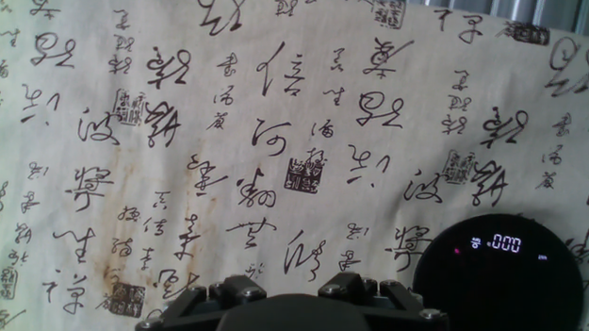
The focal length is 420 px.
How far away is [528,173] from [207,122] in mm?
294

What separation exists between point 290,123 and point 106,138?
0.560 feet

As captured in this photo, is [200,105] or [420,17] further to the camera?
[200,105]

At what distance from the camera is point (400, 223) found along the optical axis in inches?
15.24

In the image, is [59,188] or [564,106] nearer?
[564,106]

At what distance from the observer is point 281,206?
15.40 inches

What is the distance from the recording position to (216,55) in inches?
15.31

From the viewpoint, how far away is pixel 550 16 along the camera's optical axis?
383mm

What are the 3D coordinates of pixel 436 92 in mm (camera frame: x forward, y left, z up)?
(375, -126, 64)

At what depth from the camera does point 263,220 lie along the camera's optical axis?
393 mm

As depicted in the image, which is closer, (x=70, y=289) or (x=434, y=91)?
(x=434, y=91)

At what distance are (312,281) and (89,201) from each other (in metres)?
0.221

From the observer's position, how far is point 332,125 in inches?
15.24

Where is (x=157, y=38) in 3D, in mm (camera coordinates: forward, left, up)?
(390, 124, 116)

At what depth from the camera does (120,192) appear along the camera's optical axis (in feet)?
1.313

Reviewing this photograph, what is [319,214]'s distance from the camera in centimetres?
39.0

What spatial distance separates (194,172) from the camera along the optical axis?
1.299 ft

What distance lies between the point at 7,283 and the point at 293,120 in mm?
310

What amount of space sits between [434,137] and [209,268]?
237mm

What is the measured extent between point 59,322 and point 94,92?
218mm

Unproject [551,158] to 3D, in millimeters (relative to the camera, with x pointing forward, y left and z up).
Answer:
(380, -230, 6)
